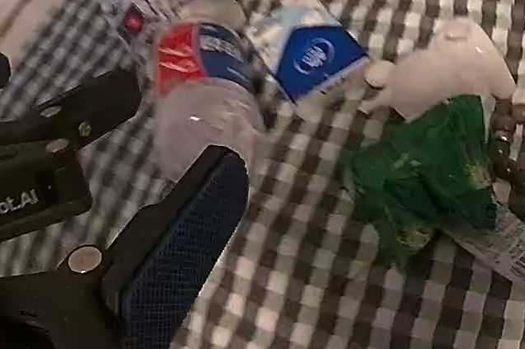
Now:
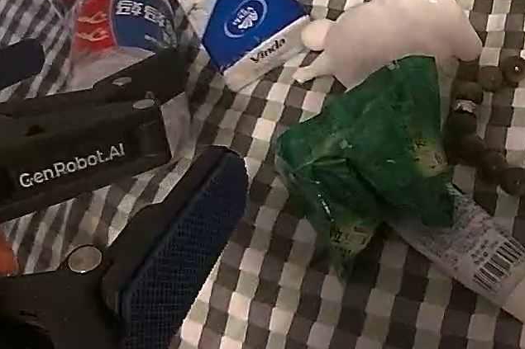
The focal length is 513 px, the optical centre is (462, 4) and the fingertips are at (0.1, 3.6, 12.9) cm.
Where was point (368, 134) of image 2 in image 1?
[431, 156]
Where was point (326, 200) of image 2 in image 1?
[397, 208]
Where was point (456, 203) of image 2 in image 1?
[497, 211]
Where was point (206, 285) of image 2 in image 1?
[278, 279]
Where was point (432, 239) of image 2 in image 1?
[478, 239]
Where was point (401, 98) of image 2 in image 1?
[455, 128]
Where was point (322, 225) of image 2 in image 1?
[389, 229]
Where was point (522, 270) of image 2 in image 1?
out of view
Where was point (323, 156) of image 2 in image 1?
[395, 172]
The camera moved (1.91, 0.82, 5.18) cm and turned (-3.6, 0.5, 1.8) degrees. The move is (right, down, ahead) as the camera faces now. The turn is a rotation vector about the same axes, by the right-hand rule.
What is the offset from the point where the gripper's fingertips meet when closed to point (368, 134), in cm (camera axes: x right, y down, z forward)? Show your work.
Same point in image 1: (431, 156)
Lens distortion: small
Without the rotation = (431, 156) rotated by (3.6, -0.5, -1.8) degrees = (431, 123)
Parallax in x = 431 - 368 = 63 px
Pixels from centre = 431 - 462 = -31 px
Depth = (focal length × move right - pixels from centre × move ahead) / parallax = (513 × 1.91 - (-31) × 5.18) / 63 = (979.83 - (-160.58)) / 63 = 1140.41 / 63 = 18.1 cm
Right of the camera ≈ -3.4 cm
Down from the camera ≈ 4.8 cm
Offset = (right, down, depth) - fingertips = (-3.4, 4.8, 18.1) - (0.1, 3.6, 12.9) = (-3.5, 1.2, 5.2) cm
If I closed now, would that point be between the fingertips? no
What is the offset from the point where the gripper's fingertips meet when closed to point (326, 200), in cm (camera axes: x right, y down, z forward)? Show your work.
Same point in image 1: (397, 208)
Lens distortion: too large to triangulate
Depth by eye ≈ 16.6 cm
Right of the camera ≈ -4.7 cm
Down from the camera ≈ 6.9 cm
Offset = (right, down, depth) - fingertips = (-4.7, 6.9, 16.6) - (0.1, 3.6, 12.9) = (-4.8, 3.3, 3.7) cm
If I closed now, would that point be between the fingertips? no
